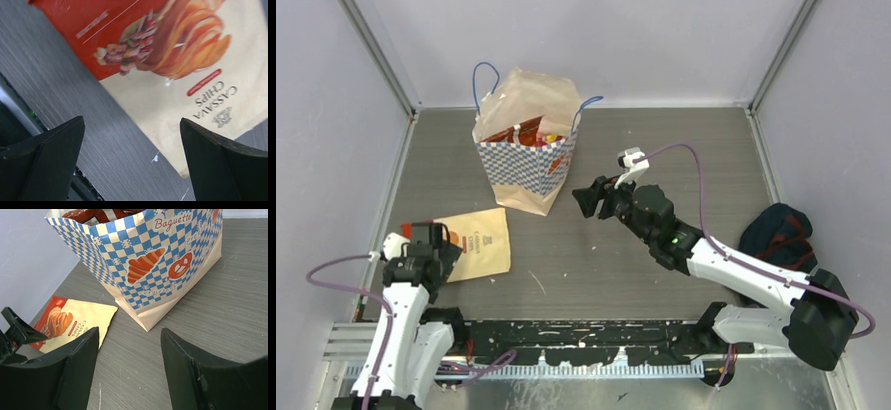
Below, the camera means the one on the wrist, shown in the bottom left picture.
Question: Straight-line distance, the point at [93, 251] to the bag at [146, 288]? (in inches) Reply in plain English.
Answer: The Euclidean distance from the point at [93, 251] to the bag at [146, 288] measures 4.2 in.

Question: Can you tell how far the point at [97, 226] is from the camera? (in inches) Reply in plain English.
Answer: The point at [97, 226] appears at a camera distance of 7.5 in.

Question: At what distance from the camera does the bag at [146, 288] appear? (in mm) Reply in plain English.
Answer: The camera is separated from the bag at [146, 288] by 288 mm.

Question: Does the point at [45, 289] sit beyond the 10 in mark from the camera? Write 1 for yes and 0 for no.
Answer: 1

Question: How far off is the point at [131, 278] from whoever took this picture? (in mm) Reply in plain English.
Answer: The z-distance from the camera to the point at [131, 278] is 258 mm.

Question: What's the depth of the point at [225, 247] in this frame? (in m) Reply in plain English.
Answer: The distance from the camera to the point at [225, 247] is 0.430 m.

